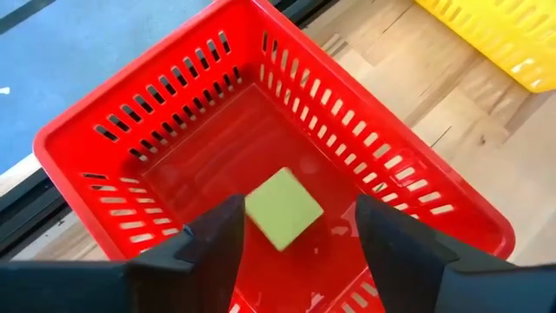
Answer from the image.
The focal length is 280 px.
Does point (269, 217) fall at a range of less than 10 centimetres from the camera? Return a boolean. false
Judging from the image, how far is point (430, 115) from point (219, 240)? Around 0.156 metres, point to point.
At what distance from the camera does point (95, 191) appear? Point (95, 191) sits about 0.116 metres away.
